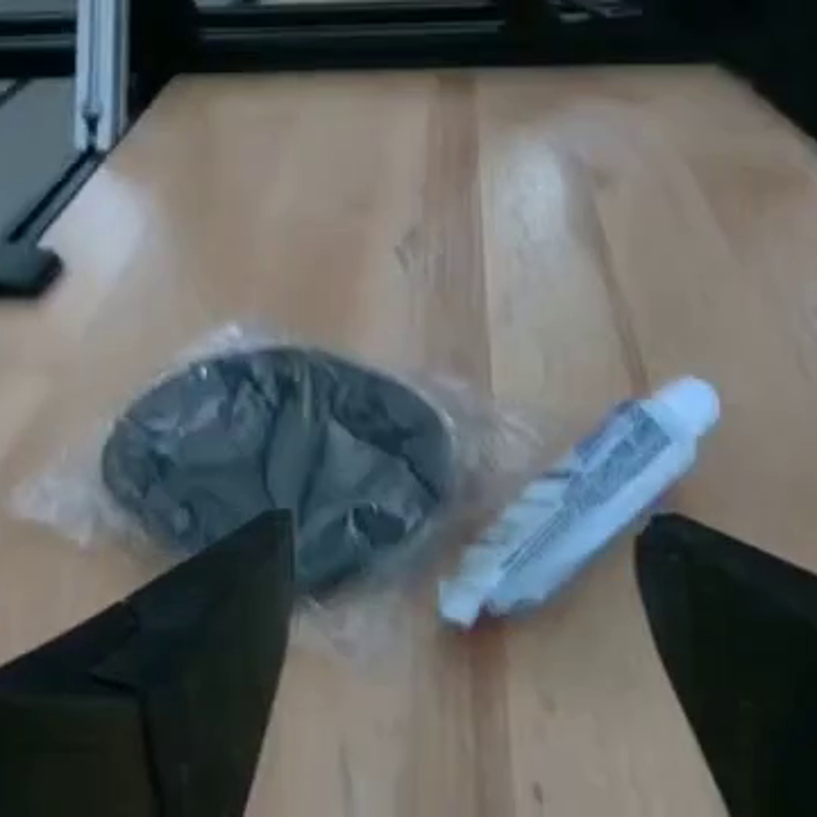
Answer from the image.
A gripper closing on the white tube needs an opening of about 2.1 centimeters.
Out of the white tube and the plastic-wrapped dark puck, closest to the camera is the white tube.
